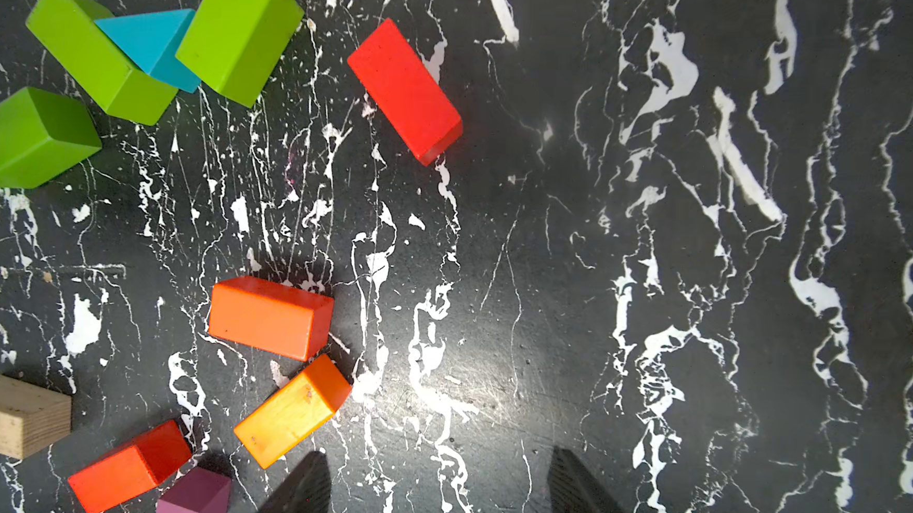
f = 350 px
Compared with the jaws, the purple cube is off to the left.
Compared with the jaws, the orange brick at pixel 311,398 is off to the left.
Compared with the jaws, the green brick at pixel 128,93 is off to the left.
Compared with the jaws, the teal triangle is off to the left.
